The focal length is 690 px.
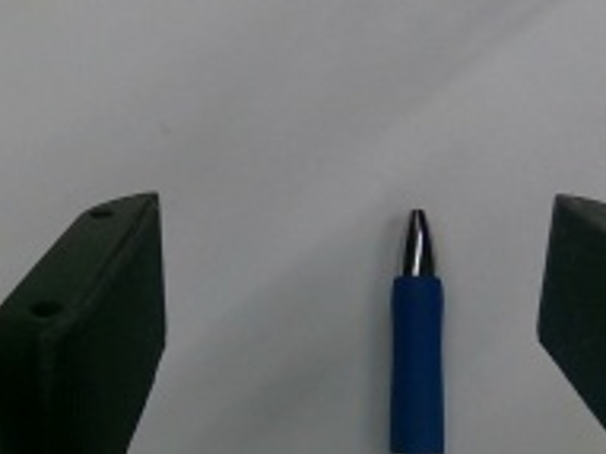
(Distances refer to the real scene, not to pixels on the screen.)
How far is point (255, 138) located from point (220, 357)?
0.054 m

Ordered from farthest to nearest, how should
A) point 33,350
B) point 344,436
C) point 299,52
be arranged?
point 299,52 → point 344,436 → point 33,350

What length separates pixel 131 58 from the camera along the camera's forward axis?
17.6cm

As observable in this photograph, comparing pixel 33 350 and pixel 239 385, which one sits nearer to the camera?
pixel 33 350

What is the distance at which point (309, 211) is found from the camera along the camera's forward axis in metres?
0.165

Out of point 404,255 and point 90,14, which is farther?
point 90,14

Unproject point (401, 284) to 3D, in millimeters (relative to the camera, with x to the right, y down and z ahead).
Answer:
(22, 13, 152)

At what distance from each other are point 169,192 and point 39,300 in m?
0.094

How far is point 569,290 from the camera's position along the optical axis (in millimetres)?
100

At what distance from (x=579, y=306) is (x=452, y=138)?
7.9 cm

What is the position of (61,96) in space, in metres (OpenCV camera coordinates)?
(-0.060, -0.033, 0.174)

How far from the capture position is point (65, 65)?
17.6 centimetres

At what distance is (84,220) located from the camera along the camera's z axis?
0.311ft

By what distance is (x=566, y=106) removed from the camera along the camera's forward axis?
17.2cm

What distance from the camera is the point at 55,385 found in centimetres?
6.9

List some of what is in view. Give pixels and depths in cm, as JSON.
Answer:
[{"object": "blue pen", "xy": [417, 382], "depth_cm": 14.6}]

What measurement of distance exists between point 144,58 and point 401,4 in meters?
0.067

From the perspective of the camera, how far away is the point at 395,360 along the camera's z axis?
150 millimetres
